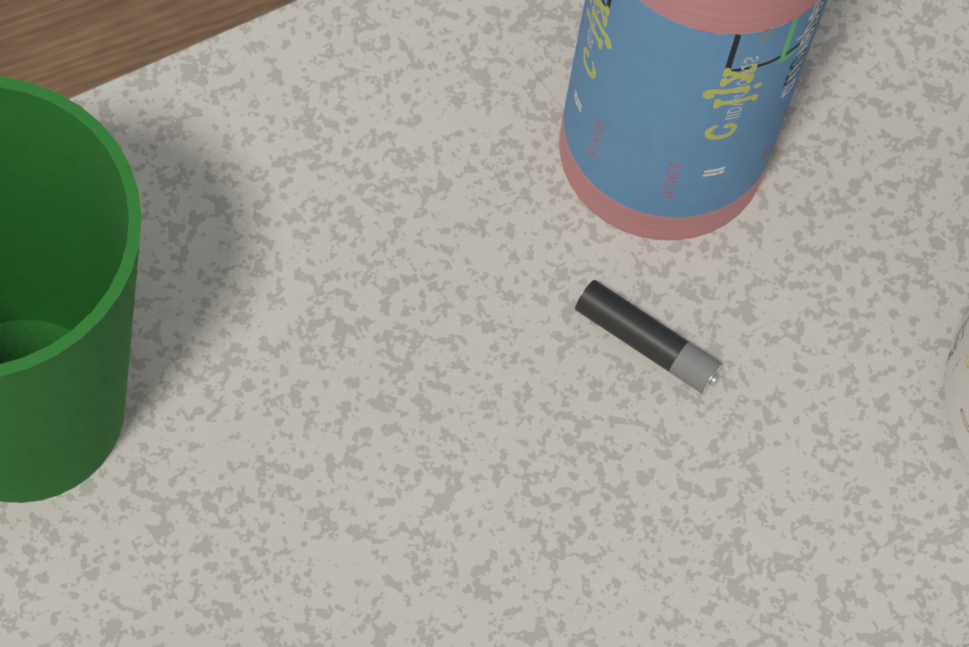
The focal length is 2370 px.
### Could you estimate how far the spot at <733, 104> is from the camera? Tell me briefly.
The spot at <733, 104> is at a depth of 0.621m.

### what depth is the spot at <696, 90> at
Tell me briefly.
The spot at <696, 90> has a depth from the camera of 0.613m.

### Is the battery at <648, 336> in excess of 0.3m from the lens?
Yes.

